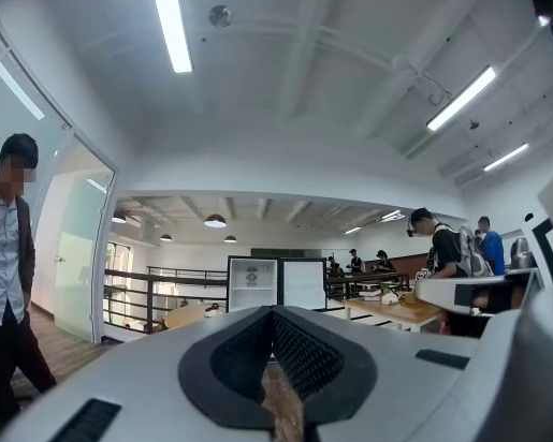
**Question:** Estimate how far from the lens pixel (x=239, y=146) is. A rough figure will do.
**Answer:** 89 in

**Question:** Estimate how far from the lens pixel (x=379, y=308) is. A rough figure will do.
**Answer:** 48 in

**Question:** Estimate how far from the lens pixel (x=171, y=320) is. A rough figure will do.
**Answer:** 33 in

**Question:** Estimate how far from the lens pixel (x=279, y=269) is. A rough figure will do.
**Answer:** 47 in

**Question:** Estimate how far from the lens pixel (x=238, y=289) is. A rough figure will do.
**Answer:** 51 in

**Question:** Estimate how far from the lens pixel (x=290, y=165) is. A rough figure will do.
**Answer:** 91 in

